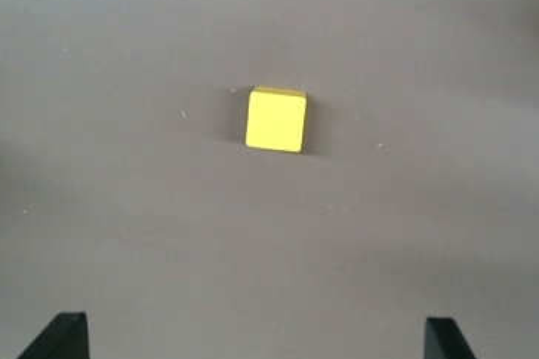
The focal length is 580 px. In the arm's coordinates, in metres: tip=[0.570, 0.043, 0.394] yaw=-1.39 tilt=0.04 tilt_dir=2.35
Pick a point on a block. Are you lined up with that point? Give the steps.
Block: at (274, 119)
Going straight down, the gripper lands at: (295, 136)
Gap right in the picture ≈ -0.018 m
Gap up in the picture ≈ 0.015 m
Picture right, in the arm's axes = (cos(yaw), sin(yaw)) = (cos(-1.39), sin(-1.39)) = (0.180, -0.984)
Picture up, in the arm's axes = (-sin(yaw), cos(yaw)) = (0.984, 0.180)
Move = gap right * picture right + gap up * picture up = -0.018 * (0.180, -0.984) + 0.015 * (0.984, 0.180) = (0.012, 0.020) m
Target = tip + move = (0.570, 0.043) + (0.012, 0.020) = (0.582, 0.063) m
Length of the move = sqrt(0.012^2 + 0.020^2) = 0.023 m
Lined up (within 0.02 m)? 0.023 >= 0.02, so no
